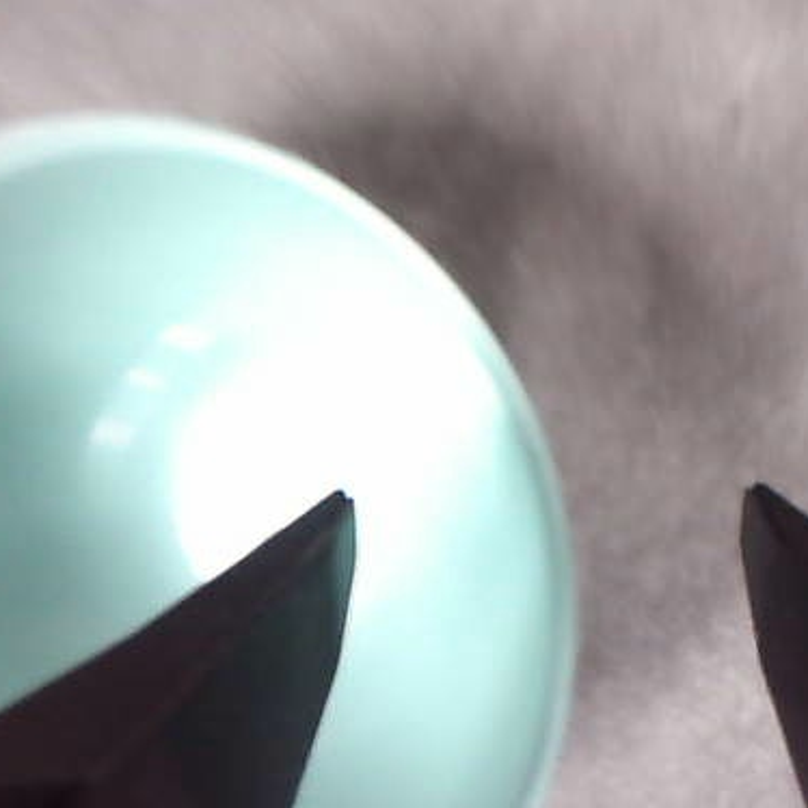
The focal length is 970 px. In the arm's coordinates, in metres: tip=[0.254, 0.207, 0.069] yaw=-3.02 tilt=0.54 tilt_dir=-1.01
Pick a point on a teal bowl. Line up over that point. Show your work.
Teal bowl: at (130, 338)
Spot straight below the gripper: (614, 487)
Error right in the picture ≈ -0.083 m
Error up in the picture ≈ 0.024 m
Picture right, in the arm's axes = (cos(yaw), sin(yaw)) = (cos(-3.02), sin(-3.02)) = (-0.993, -0.121)
Picture up, in the arm's axes = (-sin(yaw), cos(yaw)) = (0.121, -0.993)
Move = error right × picture right + error up × picture up = -0.083 × (-0.993, -0.121) + 0.024 × (0.121, -0.993) = (0.085, -0.014) m
New position = tip + move = (0.254, 0.207) + (0.085, -0.014) = (0.339, 0.193) m
Distance to move = √(0.085² + (-0.014)²) = 0.086 m
Lined up before the move (within 0.02 m)? 0.086 ≥ 0.02, so no
